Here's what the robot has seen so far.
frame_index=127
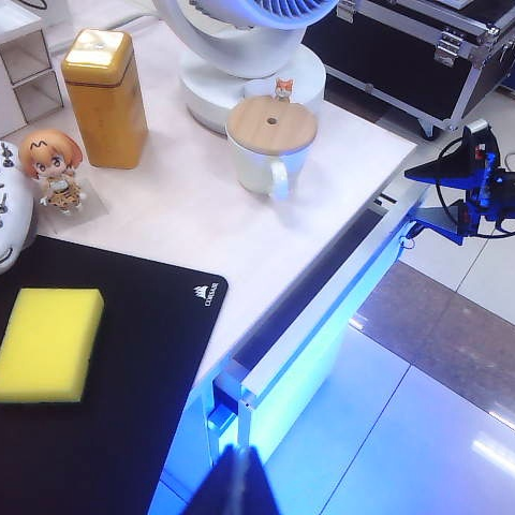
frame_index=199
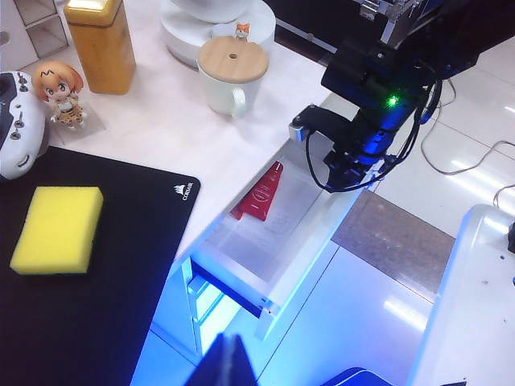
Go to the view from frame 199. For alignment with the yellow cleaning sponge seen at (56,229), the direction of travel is left.
